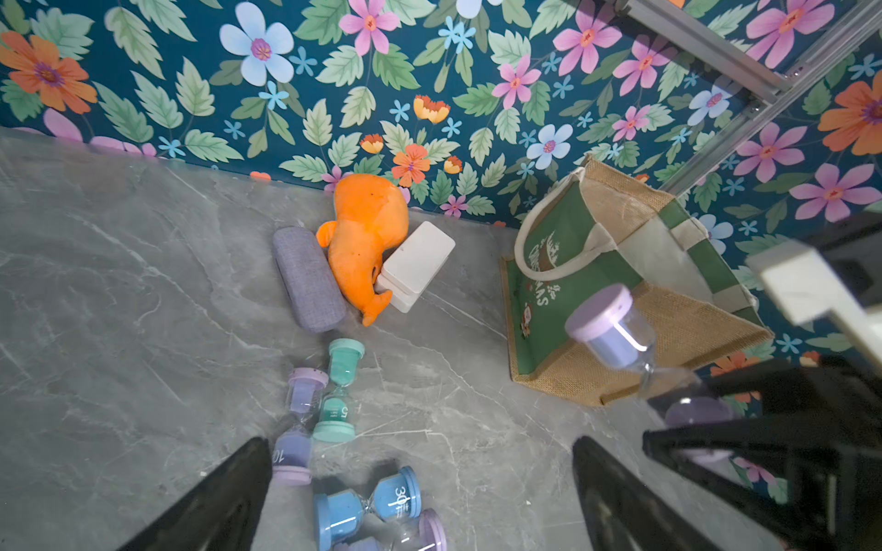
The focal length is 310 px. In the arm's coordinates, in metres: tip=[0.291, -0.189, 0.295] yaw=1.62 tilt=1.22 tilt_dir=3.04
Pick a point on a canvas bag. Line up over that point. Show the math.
Canvas bag: at (596, 267)
Going straight down, the gripper lands at: (320, 527)
Gap right in the picture ≈ 0.247 m
Gap up in the picture ≈ 0.222 m
Picture right, in the arm's axes = (cos(yaw), sin(yaw)) = (cos(1.62), sin(1.62)) = (-0.049, 0.999)
Picture up, in the arm's axes = (-sin(yaw), cos(yaw)) = (-0.999, -0.049)
Move = gap right × picture right + gap up × picture up = 0.247 × (-0.049, 0.999) + 0.222 × (-0.999, -0.049) = (-0.234, 0.236) m
Target = tip + move = (0.291, -0.189) + (-0.234, 0.236) = (0.057, 0.047) m
Distance to move = √((-0.234)² + 0.236²) = 0.332 m
Lined up before moving (within 0.02 m)? 0.332 ≥ 0.02, so no
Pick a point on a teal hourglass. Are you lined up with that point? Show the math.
Teal hourglass: at (339, 391)
Going straight down, the gripper lands at: (320, 527)
Gap right in the picture ≈ -0.002 m
Gap up in the picture ≈ 0.116 m
Picture right, in the arm's axes = (cos(yaw), sin(yaw)) = (cos(1.62), sin(1.62)) = (-0.049, 0.999)
Picture up, in the arm's axes = (-sin(yaw), cos(yaw)) = (-0.999, -0.049)
Move = gap right × picture right + gap up × picture up = -0.002 × (-0.049, 0.999) + 0.116 × (-0.999, -0.049) = (-0.116, -0.008) m
Target = tip + move = (0.291, -0.189) + (-0.116, -0.008) = (0.175, -0.197) m
Distance to move = √((-0.116)² + (-0.008)²) = 0.116 m
Lined up (within 0.02 m)? 0.116 ≥ 0.02, so no
